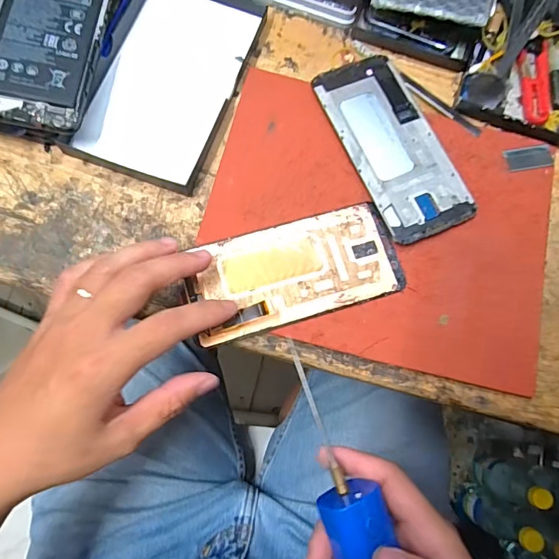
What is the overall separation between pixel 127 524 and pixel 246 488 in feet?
0.386

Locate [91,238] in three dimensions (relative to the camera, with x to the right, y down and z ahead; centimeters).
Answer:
(-13.5, -2.9, 31.0)

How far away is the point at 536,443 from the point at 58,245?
2.951 feet

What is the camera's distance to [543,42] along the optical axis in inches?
14.09

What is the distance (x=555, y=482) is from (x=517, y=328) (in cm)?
61.1

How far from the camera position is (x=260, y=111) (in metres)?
0.338

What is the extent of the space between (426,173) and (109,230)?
0.238 m

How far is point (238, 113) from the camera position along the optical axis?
0.337 m

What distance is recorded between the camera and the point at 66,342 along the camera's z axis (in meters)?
0.236

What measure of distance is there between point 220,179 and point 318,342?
0.457 ft

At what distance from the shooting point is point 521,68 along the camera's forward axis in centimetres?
35.4

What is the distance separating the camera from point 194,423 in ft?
1.552

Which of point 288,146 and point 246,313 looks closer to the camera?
point 246,313

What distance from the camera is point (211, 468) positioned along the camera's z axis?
0.462 metres

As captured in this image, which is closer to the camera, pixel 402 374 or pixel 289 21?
pixel 402 374

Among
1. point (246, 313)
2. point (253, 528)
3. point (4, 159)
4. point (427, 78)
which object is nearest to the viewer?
point (246, 313)

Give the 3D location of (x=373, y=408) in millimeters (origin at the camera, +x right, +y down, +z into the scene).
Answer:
(105, 145, 488)

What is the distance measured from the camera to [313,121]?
33.5 centimetres

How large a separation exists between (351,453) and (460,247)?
16.7 centimetres

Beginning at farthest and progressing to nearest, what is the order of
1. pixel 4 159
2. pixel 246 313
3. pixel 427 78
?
pixel 427 78 > pixel 4 159 > pixel 246 313

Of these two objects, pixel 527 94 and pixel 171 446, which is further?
pixel 171 446

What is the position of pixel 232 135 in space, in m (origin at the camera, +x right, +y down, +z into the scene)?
(-0.036, -0.111, 0.333)

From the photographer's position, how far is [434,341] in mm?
303
